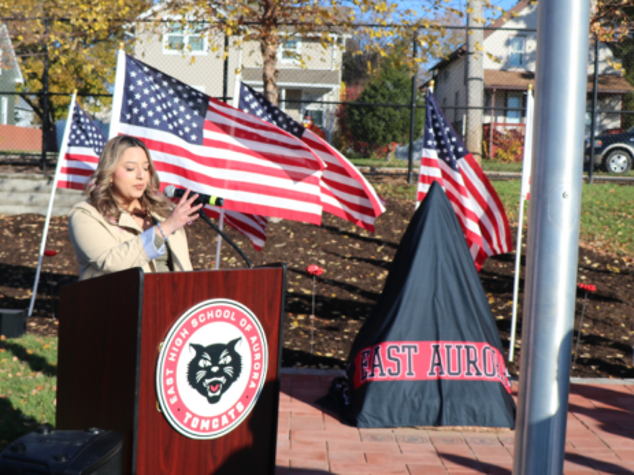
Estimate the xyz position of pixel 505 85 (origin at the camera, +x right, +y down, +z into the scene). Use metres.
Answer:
(7.91, -6.39, 32.44)

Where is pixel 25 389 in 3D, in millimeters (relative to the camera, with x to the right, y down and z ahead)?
(-2211, 1152, 5707)

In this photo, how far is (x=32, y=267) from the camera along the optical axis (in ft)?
33.5

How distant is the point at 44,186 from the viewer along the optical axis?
1237cm

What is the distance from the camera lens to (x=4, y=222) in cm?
1178

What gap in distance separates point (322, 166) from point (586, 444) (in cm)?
266

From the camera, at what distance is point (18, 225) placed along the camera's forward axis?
11652 mm

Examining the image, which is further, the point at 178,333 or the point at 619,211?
the point at 619,211

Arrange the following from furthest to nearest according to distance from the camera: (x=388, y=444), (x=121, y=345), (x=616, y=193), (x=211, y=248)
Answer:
(x=616, y=193)
(x=211, y=248)
(x=388, y=444)
(x=121, y=345)

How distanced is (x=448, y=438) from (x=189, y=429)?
2.91 meters

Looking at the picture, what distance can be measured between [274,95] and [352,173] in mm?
5968

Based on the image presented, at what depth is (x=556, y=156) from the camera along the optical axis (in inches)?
108

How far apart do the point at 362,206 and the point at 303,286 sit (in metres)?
3.34

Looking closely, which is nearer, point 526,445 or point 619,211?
point 526,445

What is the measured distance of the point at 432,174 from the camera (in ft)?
22.5

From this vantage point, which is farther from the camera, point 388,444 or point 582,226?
point 582,226

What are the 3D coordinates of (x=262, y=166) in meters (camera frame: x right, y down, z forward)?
(-0.42, -0.54, 5.79)

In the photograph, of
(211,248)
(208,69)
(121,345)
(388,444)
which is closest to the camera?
(121,345)

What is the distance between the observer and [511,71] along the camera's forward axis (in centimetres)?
3532

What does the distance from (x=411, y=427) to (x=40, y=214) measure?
28.1ft

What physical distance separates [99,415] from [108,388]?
0.49ft

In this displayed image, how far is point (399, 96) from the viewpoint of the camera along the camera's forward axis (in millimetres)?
33586

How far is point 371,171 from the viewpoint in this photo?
14.5 m
